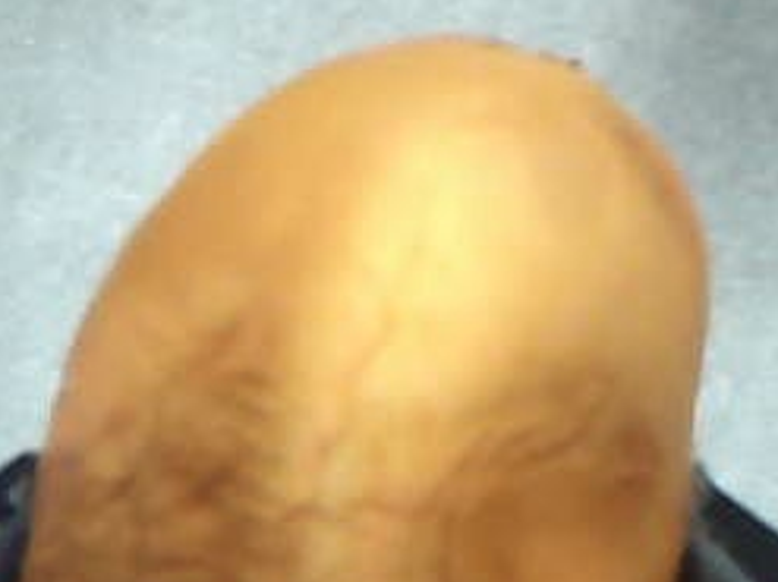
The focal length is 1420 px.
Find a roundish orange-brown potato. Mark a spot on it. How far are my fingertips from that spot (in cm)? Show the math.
Where the fingertips would meet: pixel (360, 489), depth ≈ 13.4 cm
Roundish orange-brown potato: pixel (370, 470), depth ≈ 9.2 cm
Ahead = object depth − fingertip depth = 9.2 − 13.4 = -4.2 cm
Right of the fingertips ≈ 0.1 cm
Down from the fingertips ≈ -0.9 cm
Total distance = √(ahead² + right² + down²) = √((-4.2)² + 0.1² + (-0.9)²) = 4.3 cm
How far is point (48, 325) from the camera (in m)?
0.301
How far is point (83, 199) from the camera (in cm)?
29.8
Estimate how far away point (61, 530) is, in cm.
10.3
